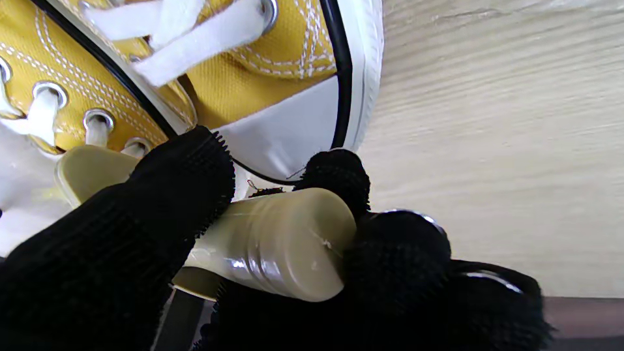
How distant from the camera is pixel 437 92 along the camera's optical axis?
155mm

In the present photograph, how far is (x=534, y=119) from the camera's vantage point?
0.16 m

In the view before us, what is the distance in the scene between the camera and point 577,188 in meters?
0.19

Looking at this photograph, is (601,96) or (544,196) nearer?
(601,96)

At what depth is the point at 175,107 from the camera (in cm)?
11.4

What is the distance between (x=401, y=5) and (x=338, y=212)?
0.265 ft

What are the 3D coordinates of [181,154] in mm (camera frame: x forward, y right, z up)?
(83, -32, 5)

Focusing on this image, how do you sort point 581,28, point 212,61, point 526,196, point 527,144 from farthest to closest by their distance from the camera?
1. point 526,196
2. point 527,144
3. point 581,28
4. point 212,61

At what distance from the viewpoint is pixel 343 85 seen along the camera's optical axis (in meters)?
0.10

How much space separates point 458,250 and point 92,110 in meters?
0.25

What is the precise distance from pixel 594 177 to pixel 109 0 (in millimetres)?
207

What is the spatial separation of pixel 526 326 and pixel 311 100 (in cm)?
7.5

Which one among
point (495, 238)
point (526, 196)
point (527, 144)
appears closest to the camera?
point (527, 144)

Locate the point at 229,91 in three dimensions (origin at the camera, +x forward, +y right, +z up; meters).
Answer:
(0.108, -0.025, 0.025)

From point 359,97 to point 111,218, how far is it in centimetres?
7.5

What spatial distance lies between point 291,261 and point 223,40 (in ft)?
0.18

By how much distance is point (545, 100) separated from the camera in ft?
0.49

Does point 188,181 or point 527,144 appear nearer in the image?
point 188,181

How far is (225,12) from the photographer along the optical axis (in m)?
0.08

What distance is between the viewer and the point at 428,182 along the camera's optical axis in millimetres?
209

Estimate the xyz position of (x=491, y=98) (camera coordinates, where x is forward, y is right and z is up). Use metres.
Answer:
(0.153, 0.071, 0.030)

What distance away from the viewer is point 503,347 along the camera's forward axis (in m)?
0.07

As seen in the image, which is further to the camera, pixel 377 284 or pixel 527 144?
pixel 527 144
